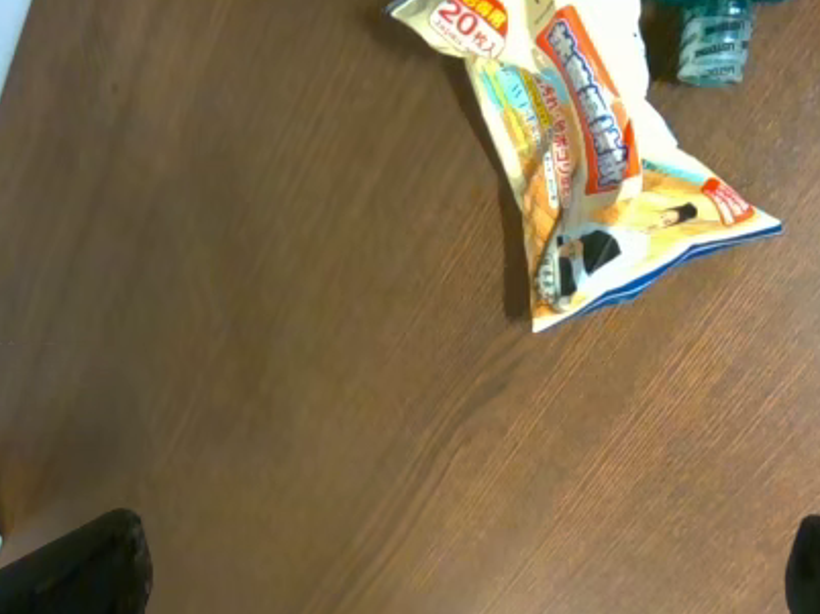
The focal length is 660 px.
required lateral move for the yellow packet near (527, 11)	right
tool tip to the yellow packet near (527, 11) along axis (meters)	0.263
Image vertical correction to aim the jaws at the yellow packet near (527, 11)	up
